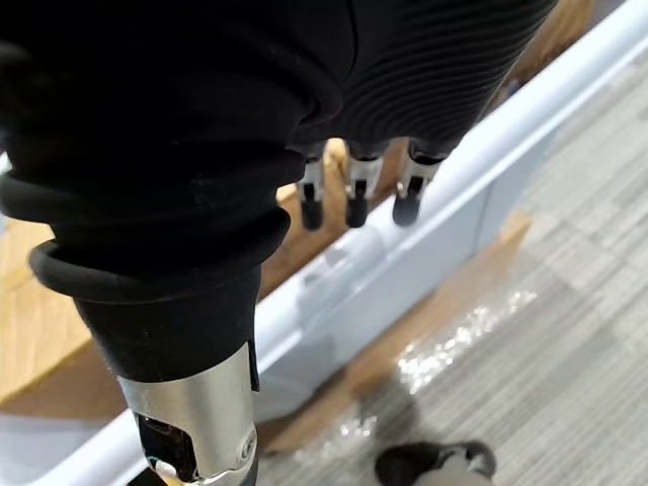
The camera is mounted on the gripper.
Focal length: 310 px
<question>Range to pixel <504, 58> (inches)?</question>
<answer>roughly 2.4 in</answer>
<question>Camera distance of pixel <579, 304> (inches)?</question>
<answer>roughly 20.6 in</answer>
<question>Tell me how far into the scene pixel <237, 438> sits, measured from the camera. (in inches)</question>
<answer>roughly 3.6 in</answer>
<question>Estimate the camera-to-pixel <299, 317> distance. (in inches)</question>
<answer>roughly 7.0 in</answer>
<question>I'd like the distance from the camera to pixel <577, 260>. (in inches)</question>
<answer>roughly 21.7 in</answer>
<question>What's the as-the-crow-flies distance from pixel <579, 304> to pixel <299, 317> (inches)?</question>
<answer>roughly 22.6 in</answer>
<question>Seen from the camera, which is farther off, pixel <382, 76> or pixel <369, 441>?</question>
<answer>pixel <369, 441></answer>
